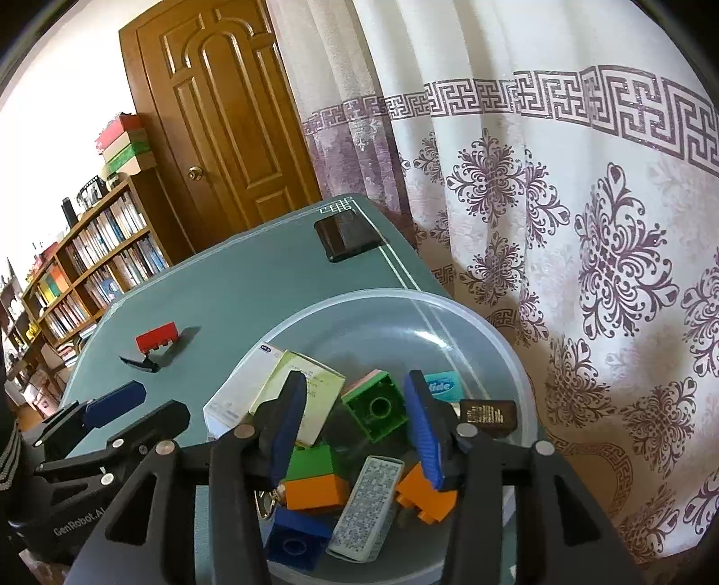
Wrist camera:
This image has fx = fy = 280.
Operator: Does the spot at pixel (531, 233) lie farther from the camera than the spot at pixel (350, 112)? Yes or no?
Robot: No.
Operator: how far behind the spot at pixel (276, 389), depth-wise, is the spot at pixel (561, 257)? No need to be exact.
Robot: That's about 7 cm.
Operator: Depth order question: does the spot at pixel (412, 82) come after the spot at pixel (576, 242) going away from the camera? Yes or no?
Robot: Yes.
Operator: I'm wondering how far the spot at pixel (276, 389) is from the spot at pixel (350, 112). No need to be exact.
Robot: They're about 52 cm apart.
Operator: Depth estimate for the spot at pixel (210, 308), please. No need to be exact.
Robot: Around 38 cm.
